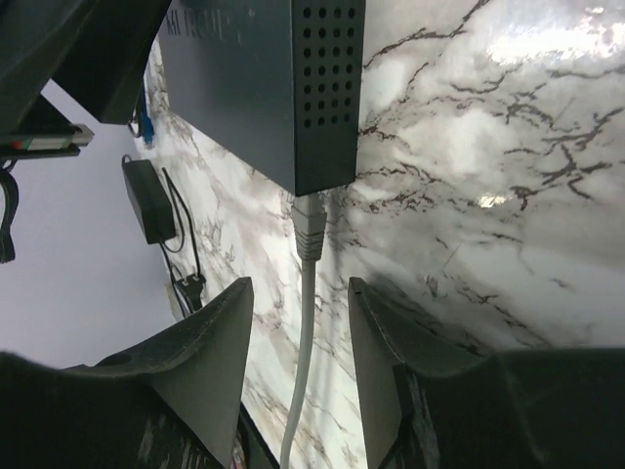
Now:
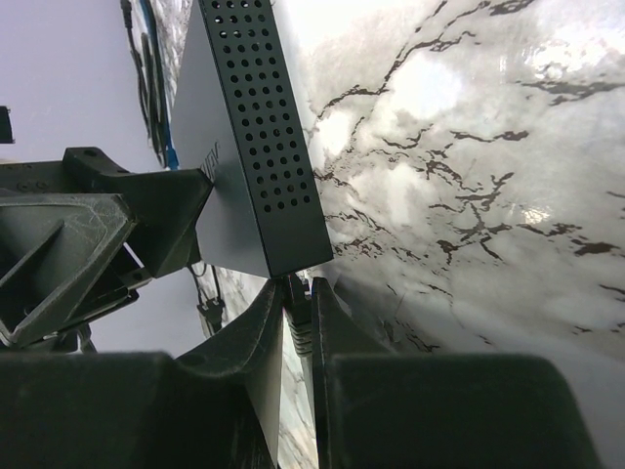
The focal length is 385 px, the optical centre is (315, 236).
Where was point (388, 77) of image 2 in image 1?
[467, 17]
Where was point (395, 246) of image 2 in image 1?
[452, 197]
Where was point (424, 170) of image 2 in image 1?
[503, 114]
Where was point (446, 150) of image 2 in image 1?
[537, 91]
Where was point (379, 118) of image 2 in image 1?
[449, 63]
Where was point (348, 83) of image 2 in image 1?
[410, 27]
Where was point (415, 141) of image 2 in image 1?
[495, 84]
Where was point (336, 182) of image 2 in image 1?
[380, 135]
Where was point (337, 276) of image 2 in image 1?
[369, 235]
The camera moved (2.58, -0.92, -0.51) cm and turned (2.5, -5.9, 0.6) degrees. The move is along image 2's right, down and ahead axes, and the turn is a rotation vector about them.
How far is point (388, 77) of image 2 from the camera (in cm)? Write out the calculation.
Match in image 1: (467, 17)
Lens distortion: small
Without the rotation = (467, 17) rotated by (-2.5, 5.9, -0.6) degrees = (508, 27)
Disparity in x = 508 - 388 = 120 px
Pixels from centre = 508 - 315 = 193 px
Depth = (focal length × move right - pixels from centre × move ahead) / disparity = (385 × 2.58 - 193 × (-0.51)) / 120 = (993.3 - (-98.43)) / 120 = 1091.73 / 120 = 9.1 cm
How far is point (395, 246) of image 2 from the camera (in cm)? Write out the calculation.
Match in image 1: (452, 197)
Lens distortion: small
Without the rotation = (452, 197) rotated by (-2.5, 5.9, -0.6) degrees = (498, 211)
Disparity in x = 498 - 395 = 103 px
Pixels from centre = 498 - 315 = 183 px
Depth = (focal length × move right - pixels from centre × move ahead) / disparity = (385 × 2.58 - 183 × (-0.51)) / 103 = (993.3 - (-93.33)) / 103 = 1086.63 / 103 = 10.5 cm
